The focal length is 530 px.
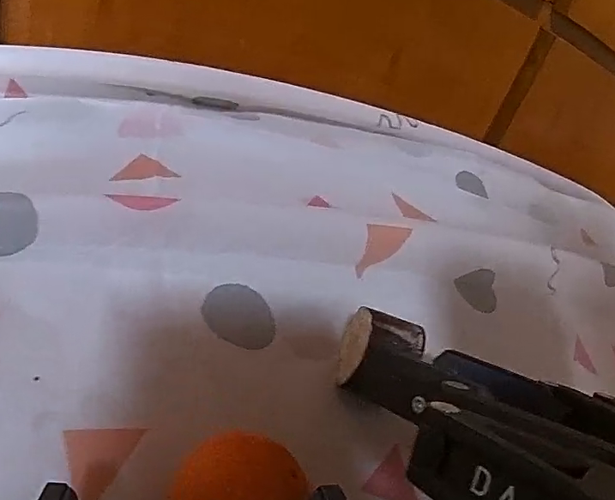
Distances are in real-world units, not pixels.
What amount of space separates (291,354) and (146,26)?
234 millimetres

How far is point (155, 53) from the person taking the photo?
1.057ft

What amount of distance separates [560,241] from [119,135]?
33.8 centimetres

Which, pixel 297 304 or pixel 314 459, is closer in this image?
pixel 314 459

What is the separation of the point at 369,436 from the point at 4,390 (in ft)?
0.42

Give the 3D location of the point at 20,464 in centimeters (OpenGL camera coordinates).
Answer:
(-7.9, -5.8, -12.1)

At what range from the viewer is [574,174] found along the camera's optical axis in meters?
0.49

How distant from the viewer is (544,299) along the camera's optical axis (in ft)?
0.99

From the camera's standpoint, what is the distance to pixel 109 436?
14.2 centimetres

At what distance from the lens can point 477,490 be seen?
0.301 feet

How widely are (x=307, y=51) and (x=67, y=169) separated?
0.20m

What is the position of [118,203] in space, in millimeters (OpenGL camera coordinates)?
(-70, 19, -191)

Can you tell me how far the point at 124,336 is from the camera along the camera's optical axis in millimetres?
174

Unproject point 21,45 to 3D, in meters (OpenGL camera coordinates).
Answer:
(-0.173, 0.142, -0.287)

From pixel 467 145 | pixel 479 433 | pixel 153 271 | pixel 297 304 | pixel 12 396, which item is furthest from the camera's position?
pixel 467 145

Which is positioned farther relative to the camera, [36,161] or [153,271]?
[36,161]

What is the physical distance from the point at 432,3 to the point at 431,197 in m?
0.15

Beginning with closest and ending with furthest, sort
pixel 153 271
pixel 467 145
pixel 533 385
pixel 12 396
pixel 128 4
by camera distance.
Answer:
pixel 12 396
pixel 533 385
pixel 153 271
pixel 128 4
pixel 467 145

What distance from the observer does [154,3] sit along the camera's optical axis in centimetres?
30.1

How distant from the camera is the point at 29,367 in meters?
0.15

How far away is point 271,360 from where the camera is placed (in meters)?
0.19

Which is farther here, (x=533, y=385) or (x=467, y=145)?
(x=467, y=145)
